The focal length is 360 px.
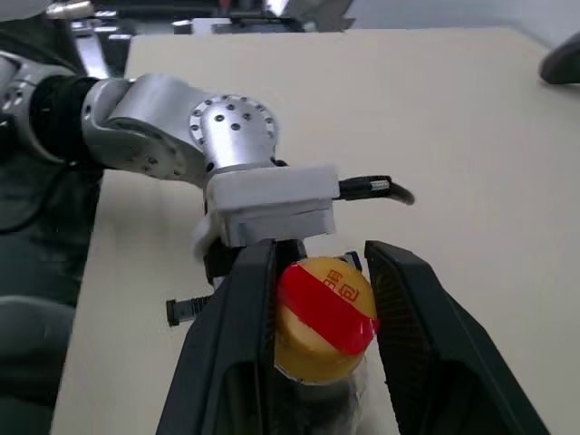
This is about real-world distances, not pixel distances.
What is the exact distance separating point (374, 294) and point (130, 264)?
0.241 metres

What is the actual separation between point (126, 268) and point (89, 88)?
5.26 inches

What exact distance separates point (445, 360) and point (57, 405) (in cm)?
23.9

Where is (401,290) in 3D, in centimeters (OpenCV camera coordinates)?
(2.4, 1.5, 7.3)

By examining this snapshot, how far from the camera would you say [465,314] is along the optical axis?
0.227 ft

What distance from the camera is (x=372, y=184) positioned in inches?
7.94

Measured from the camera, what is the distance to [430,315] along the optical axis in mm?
66

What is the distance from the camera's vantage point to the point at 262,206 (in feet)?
0.467

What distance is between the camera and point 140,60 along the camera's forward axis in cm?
53.4

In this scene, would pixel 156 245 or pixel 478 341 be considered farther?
pixel 156 245

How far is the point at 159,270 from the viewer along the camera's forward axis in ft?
0.910

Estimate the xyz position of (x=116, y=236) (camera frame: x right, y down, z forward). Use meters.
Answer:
(-0.142, 0.015, 0.297)

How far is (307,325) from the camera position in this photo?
0.082 m

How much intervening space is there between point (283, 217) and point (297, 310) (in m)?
0.070

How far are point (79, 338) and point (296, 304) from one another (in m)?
0.219

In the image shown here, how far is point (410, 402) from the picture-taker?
6.9 centimetres

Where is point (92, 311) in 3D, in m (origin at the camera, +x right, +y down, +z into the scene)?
(-0.138, 0.066, 0.253)

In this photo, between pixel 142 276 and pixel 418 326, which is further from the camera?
pixel 142 276

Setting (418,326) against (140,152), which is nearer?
(418,326)

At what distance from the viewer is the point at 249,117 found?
22.2cm

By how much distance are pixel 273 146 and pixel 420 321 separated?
0.168m

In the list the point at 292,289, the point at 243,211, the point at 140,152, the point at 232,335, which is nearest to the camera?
the point at 232,335

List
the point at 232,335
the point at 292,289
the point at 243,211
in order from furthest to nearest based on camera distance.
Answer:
the point at 243,211 > the point at 292,289 > the point at 232,335
